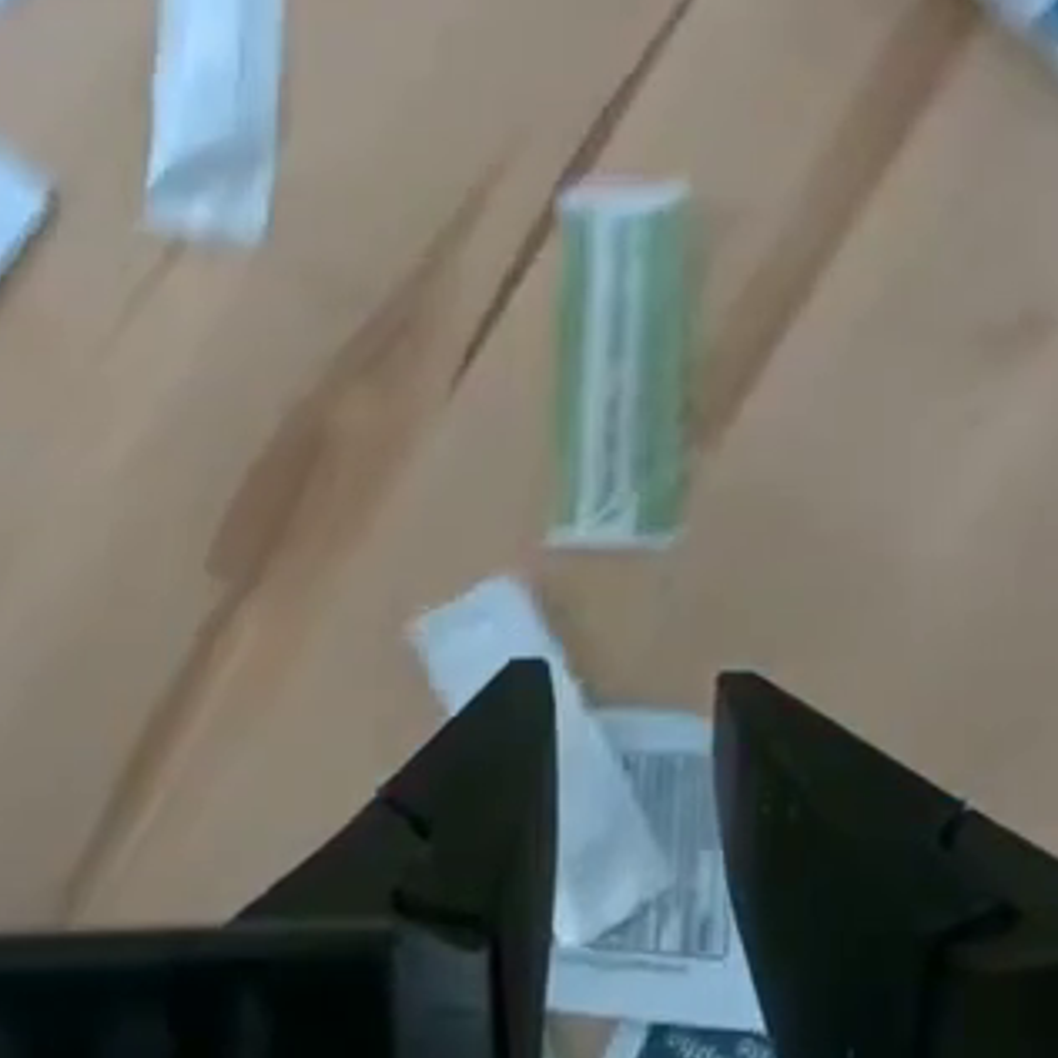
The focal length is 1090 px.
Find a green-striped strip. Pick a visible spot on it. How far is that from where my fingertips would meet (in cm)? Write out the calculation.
Where the fingertips would meet: pixel (645, 714), depth ≈ 11.0 cm
Green-striped strip: pixel (624, 366), depth ≈ 18.7 cm
Forward = object depth - fingertip depth = 18.7 - 11.0 = 7.7 cm
Right of the fingertips ≈ 0.4 cm
Down from the fingertips ≈ -4.6 cm
Total distance = √(forward² + right² + down²) = √(7.7² + 0.4² + (-4.6)²) = 9.0 cm
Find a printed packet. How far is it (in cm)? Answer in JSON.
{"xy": [647, 858], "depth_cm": 18.8}
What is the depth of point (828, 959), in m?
0.074
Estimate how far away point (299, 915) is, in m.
0.060
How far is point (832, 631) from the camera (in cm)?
18.6
